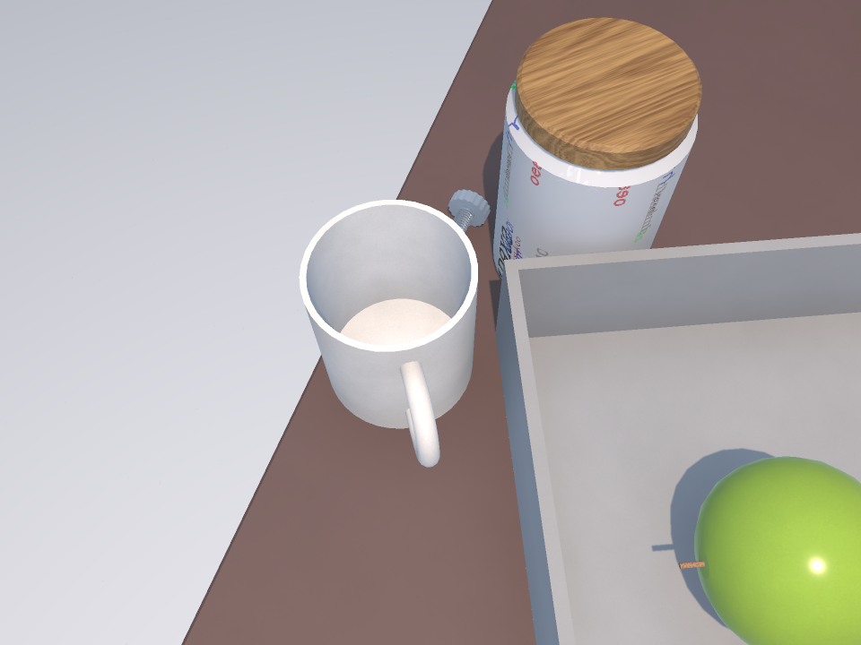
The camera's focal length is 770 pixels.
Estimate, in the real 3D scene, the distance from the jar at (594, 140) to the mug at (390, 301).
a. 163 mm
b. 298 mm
a
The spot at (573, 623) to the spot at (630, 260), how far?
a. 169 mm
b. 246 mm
a
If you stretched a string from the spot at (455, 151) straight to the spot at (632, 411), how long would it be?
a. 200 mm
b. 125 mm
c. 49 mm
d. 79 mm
a
